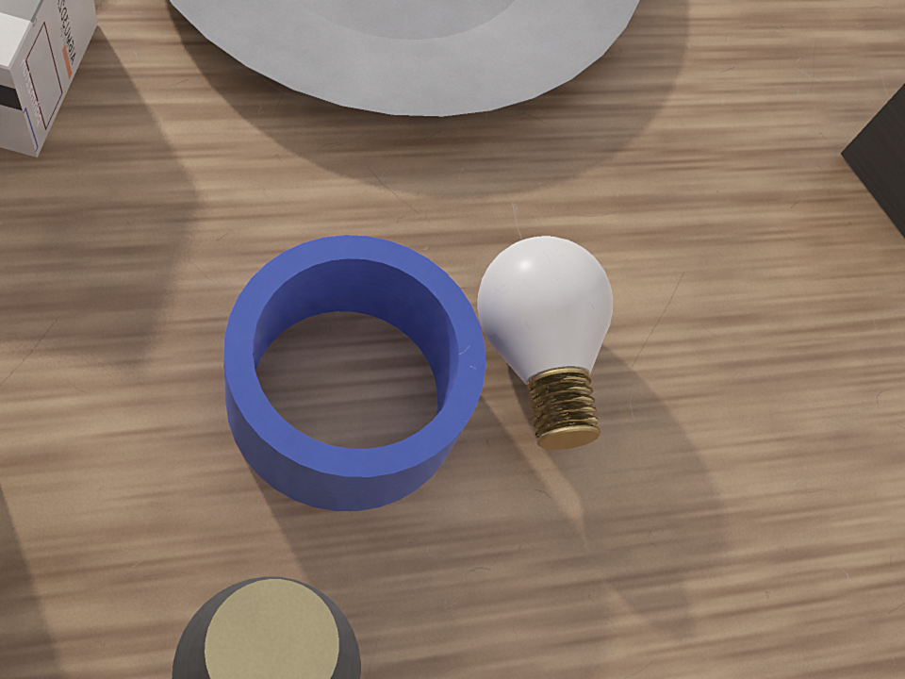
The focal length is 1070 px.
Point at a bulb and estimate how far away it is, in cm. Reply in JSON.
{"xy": [550, 331], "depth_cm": 41.1}
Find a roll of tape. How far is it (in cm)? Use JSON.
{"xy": [379, 294], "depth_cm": 43.2}
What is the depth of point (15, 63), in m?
0.403
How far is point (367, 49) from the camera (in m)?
0.497
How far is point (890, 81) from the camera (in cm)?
55.9
